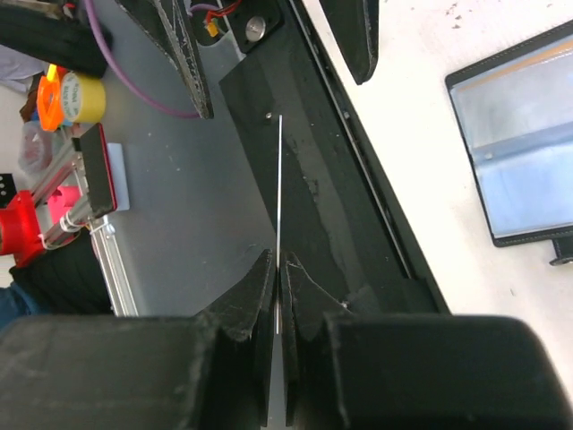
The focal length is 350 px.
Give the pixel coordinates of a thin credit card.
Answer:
(279, 198)

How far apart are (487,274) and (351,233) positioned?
135 millimetres

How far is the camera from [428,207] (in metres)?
0.337

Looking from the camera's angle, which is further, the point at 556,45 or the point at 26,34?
the point at 26,34

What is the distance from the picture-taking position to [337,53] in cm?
37.7

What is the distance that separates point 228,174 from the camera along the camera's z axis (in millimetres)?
486

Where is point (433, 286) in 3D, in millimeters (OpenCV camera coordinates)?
(146, 71, 345)

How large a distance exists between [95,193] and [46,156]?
1775mm

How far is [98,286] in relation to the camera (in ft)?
2.893

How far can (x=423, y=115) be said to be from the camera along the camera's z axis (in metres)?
0.332

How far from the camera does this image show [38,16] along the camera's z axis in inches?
21.76

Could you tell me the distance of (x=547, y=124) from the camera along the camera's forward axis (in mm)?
272

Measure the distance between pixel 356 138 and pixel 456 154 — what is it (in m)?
0.100

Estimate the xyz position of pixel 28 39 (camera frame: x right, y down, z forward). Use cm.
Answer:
(-40.3, -27.3, 54.8)

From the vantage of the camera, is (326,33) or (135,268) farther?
(135,268)

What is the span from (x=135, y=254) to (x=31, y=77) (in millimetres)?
2278

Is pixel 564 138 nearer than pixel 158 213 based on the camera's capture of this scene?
Yes

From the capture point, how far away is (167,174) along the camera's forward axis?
1.850 feet
